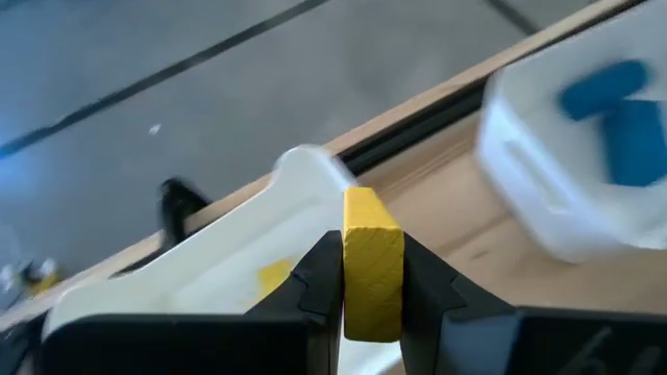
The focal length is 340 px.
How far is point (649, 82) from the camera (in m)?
0.276
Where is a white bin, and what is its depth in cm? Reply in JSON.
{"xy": [591, 218], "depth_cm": 18.8}
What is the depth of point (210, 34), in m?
1.690
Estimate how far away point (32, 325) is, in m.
0.268
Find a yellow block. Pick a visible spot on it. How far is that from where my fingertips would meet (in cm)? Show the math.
Where the fingertips would meet: at (367, 249), depth ≈ 11.0 cm
Yellow block: at (373, 244), depth ≈ 8.2 cm
Ahead = object depth - fingertip depth = 8.2 - 11.0 = -2.8 cm
Right of the fingertips ≈ -0.1 cm
Down from the fingertips ≈ -0.6 cm
Straight-line distance = sqrt(ahead^2 + right^2 + down^2) = sqrt((-2.8)^2 + (-0.1)^2 + (-0.6)^2) = 2.9 cm
